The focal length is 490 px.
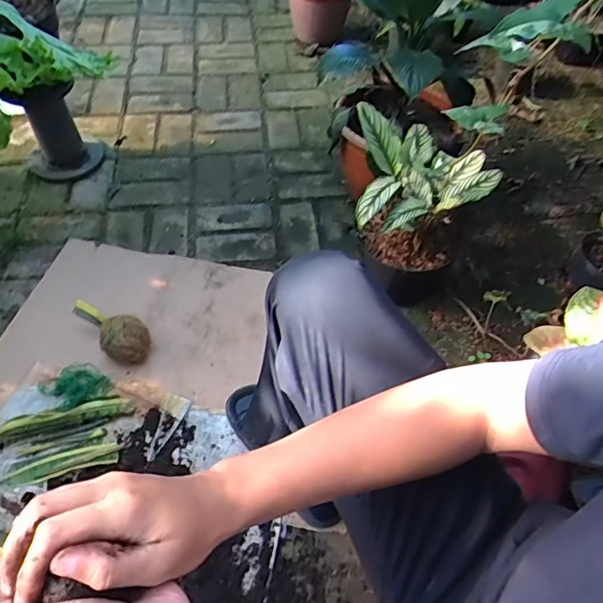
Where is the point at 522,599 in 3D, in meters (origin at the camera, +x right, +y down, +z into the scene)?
(0.166, 0.223, 0.371)

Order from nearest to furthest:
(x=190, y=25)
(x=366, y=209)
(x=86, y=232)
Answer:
(x=366, y=209) → (x=86, y=232) → (x=190, y=25)

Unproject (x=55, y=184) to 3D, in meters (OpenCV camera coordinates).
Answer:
(-0.634, -0.301, 1.273)

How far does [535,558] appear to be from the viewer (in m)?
0.372

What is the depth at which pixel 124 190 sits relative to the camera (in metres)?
1.274

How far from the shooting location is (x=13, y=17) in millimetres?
854

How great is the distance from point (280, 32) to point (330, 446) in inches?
71.83

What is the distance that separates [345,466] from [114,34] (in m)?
1.959

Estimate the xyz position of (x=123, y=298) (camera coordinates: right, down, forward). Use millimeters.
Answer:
(-388, -6, 1074)

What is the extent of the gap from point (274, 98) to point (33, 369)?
1.103 metres

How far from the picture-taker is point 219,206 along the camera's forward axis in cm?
125.1

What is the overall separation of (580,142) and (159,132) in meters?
1.223

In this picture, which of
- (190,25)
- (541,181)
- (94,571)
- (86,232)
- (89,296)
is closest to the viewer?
(94,571)

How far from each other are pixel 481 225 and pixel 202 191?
0.713m

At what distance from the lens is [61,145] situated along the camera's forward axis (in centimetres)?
127.1

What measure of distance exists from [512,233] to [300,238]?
515mm

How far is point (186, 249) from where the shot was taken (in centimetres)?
115.3

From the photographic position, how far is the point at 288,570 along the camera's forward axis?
0.768 metres

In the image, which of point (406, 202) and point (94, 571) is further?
point (406, 202)

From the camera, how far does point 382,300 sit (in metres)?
0.464

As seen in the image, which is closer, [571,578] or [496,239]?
[571,578]

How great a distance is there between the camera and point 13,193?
126.8 cm
